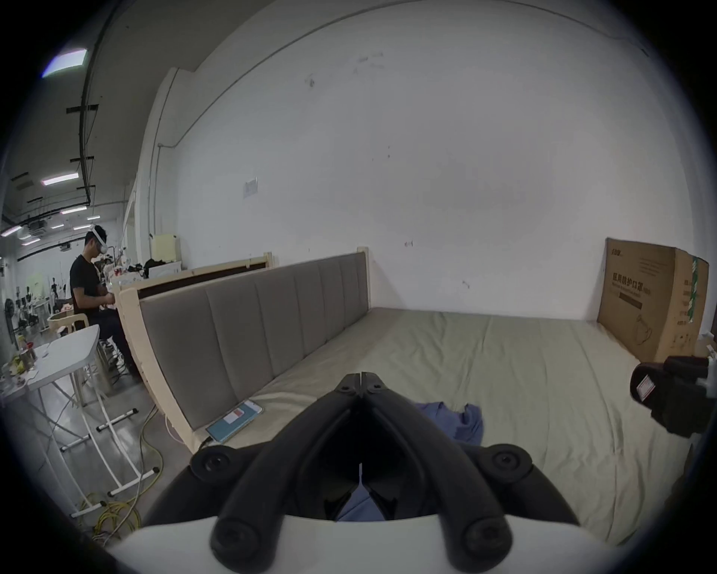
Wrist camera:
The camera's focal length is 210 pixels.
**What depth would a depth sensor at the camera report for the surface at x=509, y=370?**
Approximately 551 mm

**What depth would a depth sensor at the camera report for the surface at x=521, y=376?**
Approximately 508 mm

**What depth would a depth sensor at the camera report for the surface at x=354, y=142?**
Approximately 1158 mm

